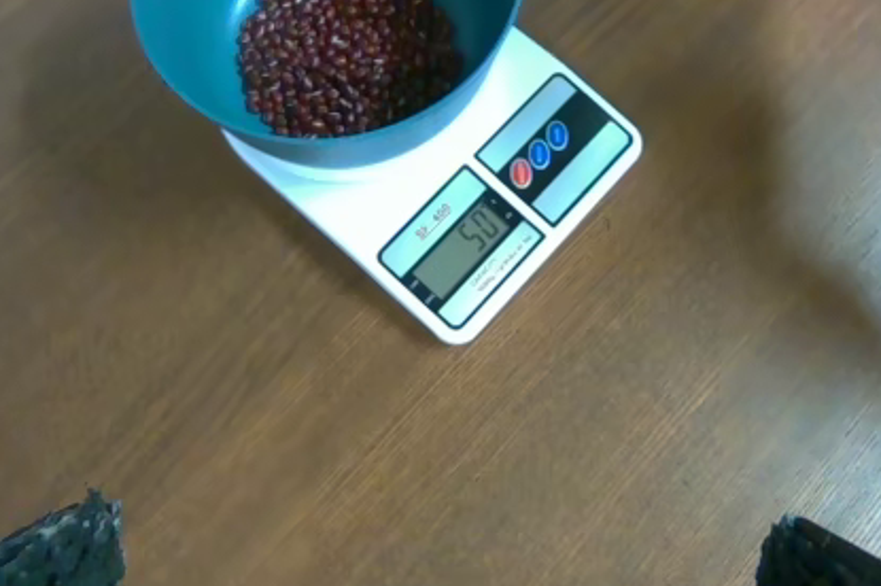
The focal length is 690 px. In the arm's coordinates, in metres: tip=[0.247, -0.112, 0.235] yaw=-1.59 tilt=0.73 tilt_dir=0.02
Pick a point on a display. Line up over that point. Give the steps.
Display: at (472, 243)
Going straight down, the gripper lands at: (467, 513)
Offset right in the image ~ 0.002 m
Offset up in the image ~ 0.131 m
Image right, in the arm's axes = (cos(yaw), sin(yaw)) = (cos(-1.59), sin(-1.59)) = (-0.019, -1.000)
Image up, in the arm's axes = (-sin(yaw), cos(yaw)) = (1.000, -0.019)
Move = offset right * image right + offset up * image up = 0.002 * (-0.019, -1.000) + 0.131 * (1.000, -0.019) = (0.131, -0.004) m
New position = tip + move = (0.247, -0.112) + (0.131, -0.004) = (0.378, -0.116) m
Length of the move = sqrt(0.131**2 + (-0.004)**2) = 0.131 m
Lined up before the move (within 0.02 m)? 0.131 >= 0.02, so no
